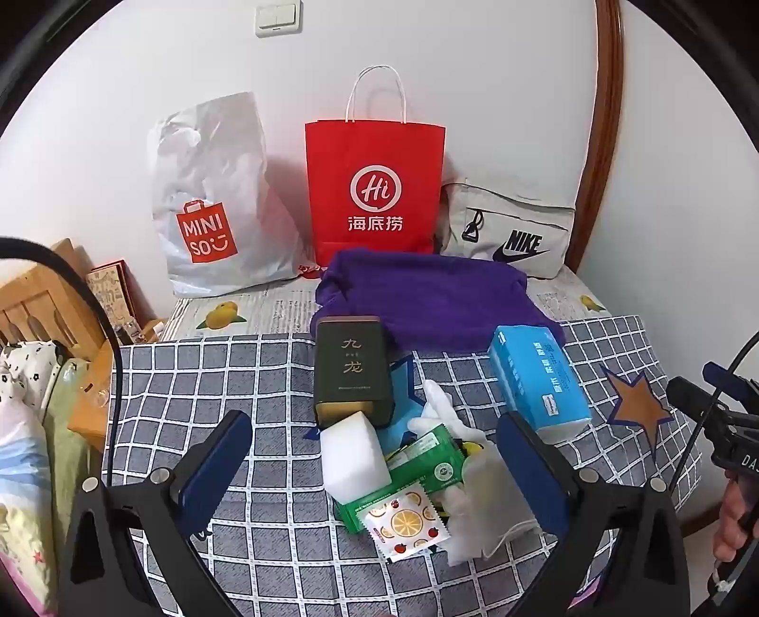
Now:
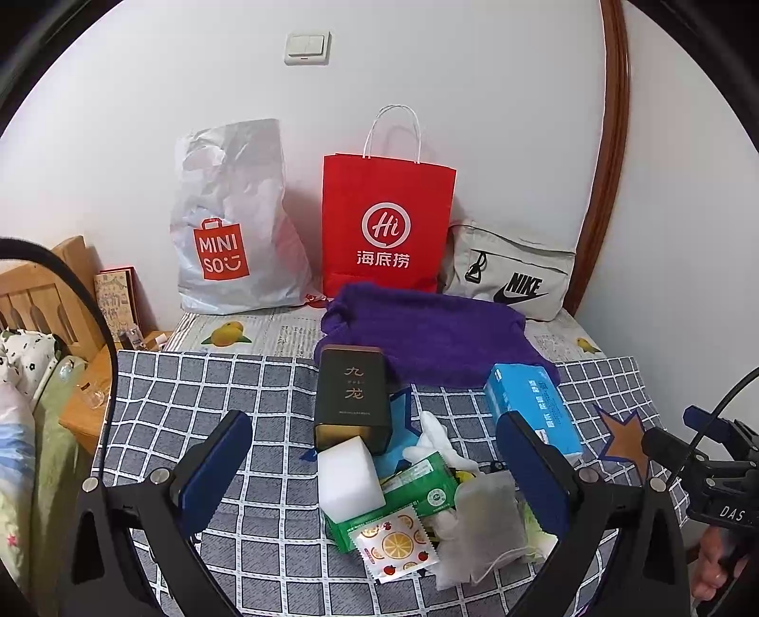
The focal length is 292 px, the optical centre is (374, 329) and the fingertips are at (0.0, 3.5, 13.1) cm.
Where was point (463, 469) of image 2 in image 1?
[470, 439]
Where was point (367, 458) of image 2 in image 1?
[370, 435]
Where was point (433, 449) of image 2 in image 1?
[438, 421]
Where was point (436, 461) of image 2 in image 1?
[441, 434]
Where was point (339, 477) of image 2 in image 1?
[343, 458]
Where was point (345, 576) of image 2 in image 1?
[356, 557]
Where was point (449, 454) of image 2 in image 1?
[455, 425]
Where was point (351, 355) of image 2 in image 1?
[347, 327]
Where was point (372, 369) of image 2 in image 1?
[370, 341]
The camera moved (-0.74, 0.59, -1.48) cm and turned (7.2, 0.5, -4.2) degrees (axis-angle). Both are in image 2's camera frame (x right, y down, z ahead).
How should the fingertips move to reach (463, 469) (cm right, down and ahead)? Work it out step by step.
Match in image 1: (470, 439)
Lens distortion: too large to triangulate
Depth: about 26.4 cm
Right of the camera: about 9.1 cm
Down from the camera: about 14.2 cm
From the fingertips = (right, down, depth) - fingertips = (9.1, 14.2, 26.4) - (0.0, 3.5, 13.1) = (9.1, 10.7, 13.3) cm
Would closing now pinch that exact spot? no
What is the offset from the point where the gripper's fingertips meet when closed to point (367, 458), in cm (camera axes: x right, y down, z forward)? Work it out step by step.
Match in image 1: (370, 435)
Lens distortion: too large to triangulate
Depth: about 25.6 cm
Right of the camera: about -0.7 cm
Down from the camera: about 12.1 cm
From the fingertips = (right, down, depth) - fingertips = (-0.7, 12.1, 25.6) - (0.0, 3.5, 13.1) = (-0.7, 8.6, 12.5) cm
Would closing now pinch that exact spot? no
